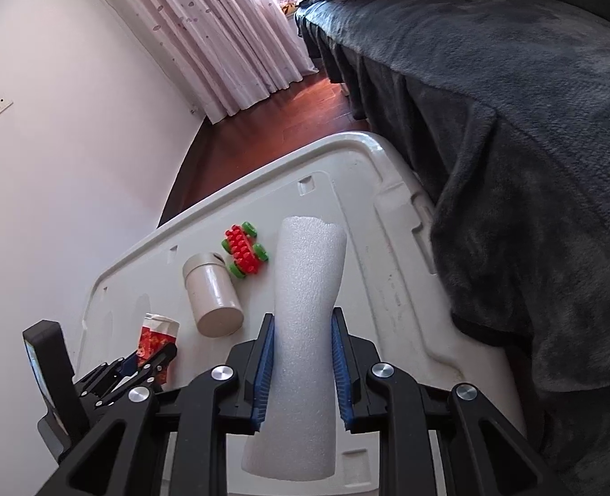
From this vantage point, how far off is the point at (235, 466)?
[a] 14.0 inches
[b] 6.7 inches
b
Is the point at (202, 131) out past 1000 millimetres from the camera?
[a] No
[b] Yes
b
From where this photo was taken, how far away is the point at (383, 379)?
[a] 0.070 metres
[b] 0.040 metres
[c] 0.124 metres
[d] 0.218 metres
a
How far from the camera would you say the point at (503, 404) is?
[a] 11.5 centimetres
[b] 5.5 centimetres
a
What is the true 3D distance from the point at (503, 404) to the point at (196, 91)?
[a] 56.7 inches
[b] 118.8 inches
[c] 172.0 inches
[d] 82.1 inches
d
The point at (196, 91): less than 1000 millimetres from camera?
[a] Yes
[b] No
b
